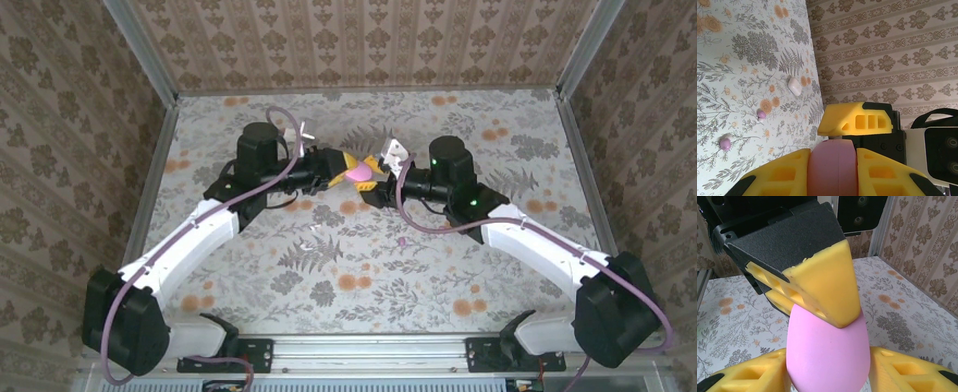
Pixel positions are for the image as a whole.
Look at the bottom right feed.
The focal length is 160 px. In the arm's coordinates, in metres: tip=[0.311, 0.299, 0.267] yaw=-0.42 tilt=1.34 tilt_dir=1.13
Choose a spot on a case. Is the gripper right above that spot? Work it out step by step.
Case: pixel (827, 347)
Spot straight below the gripper: (830, 354)
Error right in the picture ~ -0.003 m
Error up in the picture ~ -0.009 m (measured parallel to the ground, though from here the point appears above the landing spot)
Picture right, in the arm's axes = (cos(yaw), sin(yaw)) = (cos(-0.42), sin(-0.42)) = (0.913, -0.408)
Picture up, in the arm's axes = (-sin(yaw), cos(yaw)) = (0.408, 0.913)
Move = error right * picture right + error up * picture up = -0.003 * (0.913, -0.408) + (-0.009) * (0.408, 0.913) = (-0.006, -0.007) m
Target = tip + move = (0.311, 0.299) + (-0.006, -0.007) = (0.305, 0.292) m
Distance to move = sqrt((-0.006)**2 + (-0.007)**2) = 0.009 m
Lined up (within 0.02 m)? 0.009 < 0.02, so yes
